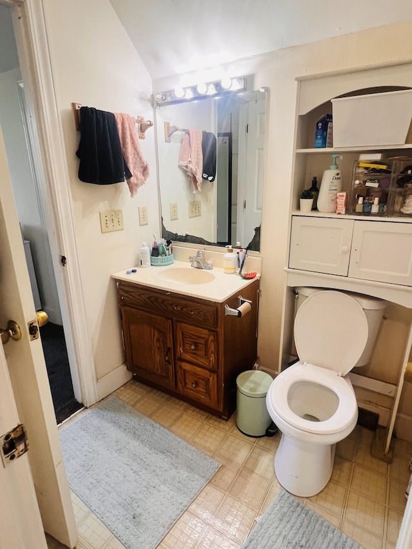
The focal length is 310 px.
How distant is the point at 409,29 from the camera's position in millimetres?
1310

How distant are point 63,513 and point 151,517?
0.39 meters

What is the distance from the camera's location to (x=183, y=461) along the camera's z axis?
161 cm

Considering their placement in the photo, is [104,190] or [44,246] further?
[44,246]

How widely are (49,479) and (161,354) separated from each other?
0.89m

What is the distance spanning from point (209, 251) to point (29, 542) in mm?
1607

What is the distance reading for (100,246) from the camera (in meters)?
1.88

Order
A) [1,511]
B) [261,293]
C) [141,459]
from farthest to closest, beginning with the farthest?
[261,293] > [141,459] > [1,511]

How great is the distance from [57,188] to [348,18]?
5.10 feet

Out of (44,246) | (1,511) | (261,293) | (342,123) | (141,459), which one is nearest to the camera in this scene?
(1,511)

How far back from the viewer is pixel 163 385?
203 cm

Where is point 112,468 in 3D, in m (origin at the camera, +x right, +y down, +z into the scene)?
(-0.47, 0.98, 1.58)

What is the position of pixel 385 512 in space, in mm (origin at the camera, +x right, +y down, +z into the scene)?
(781, 1034, 1364)

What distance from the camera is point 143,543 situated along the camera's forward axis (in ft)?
4.15

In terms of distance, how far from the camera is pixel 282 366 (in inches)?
72.1

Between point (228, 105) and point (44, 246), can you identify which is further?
point (44, 246)

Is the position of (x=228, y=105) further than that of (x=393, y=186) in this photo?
Yes

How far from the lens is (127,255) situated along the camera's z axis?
2078 mm

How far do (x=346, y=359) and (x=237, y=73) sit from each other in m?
1.65

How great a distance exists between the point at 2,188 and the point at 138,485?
4.67 ft

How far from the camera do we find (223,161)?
1.94m

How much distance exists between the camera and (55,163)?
1.56 meters

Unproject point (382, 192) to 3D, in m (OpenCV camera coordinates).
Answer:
(0.80, -0.37, 1.43)
